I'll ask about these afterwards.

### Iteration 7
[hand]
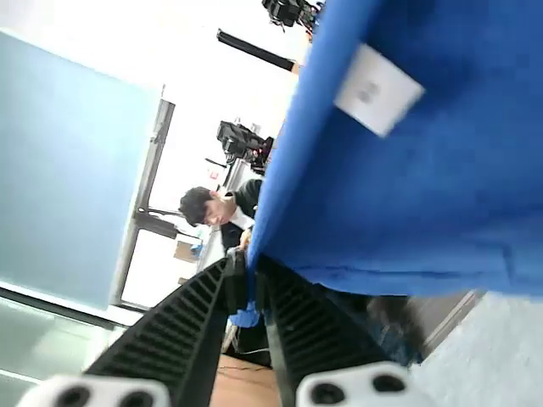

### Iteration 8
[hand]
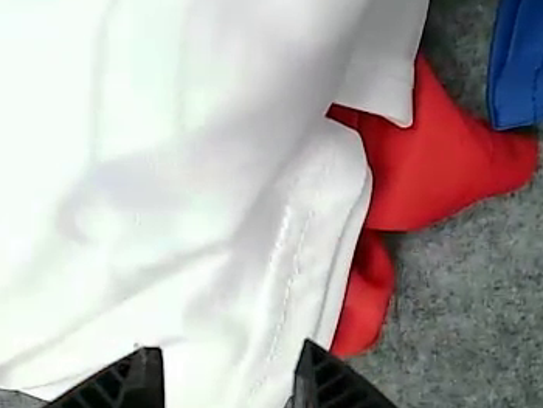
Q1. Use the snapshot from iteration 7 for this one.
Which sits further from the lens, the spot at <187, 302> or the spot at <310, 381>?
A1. the spot at <187, 302>

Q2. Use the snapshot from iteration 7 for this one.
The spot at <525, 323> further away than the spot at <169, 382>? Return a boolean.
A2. true

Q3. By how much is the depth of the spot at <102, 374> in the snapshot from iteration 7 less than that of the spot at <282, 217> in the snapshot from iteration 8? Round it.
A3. 4 inches

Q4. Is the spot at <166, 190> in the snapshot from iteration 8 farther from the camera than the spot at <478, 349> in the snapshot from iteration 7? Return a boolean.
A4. false

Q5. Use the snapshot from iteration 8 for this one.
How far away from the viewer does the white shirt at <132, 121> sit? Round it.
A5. 6 inches

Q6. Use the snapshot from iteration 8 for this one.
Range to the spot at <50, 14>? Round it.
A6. 6 inches

